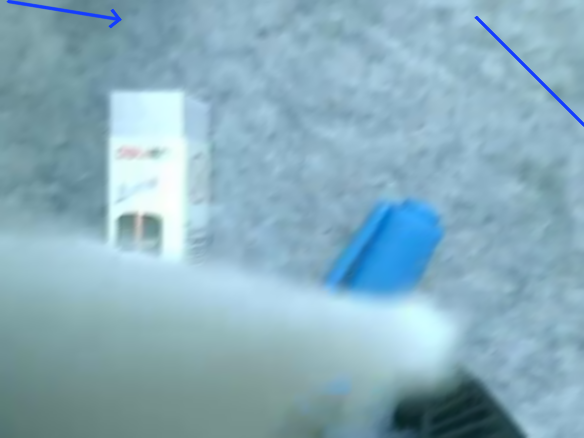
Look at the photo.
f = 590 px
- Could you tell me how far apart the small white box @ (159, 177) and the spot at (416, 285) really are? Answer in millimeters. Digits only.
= 55
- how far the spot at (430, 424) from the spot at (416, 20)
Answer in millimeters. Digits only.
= 78
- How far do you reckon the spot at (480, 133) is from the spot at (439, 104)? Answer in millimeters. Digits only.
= 10
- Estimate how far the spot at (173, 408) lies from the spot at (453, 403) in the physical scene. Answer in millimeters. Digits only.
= 56
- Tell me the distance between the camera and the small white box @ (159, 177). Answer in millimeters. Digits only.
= 112
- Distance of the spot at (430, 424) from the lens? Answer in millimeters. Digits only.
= 113
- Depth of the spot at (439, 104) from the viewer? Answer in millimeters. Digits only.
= 113
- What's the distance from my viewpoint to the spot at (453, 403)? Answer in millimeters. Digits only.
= 116
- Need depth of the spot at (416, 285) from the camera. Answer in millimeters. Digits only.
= 118
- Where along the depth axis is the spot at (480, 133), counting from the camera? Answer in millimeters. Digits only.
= 111
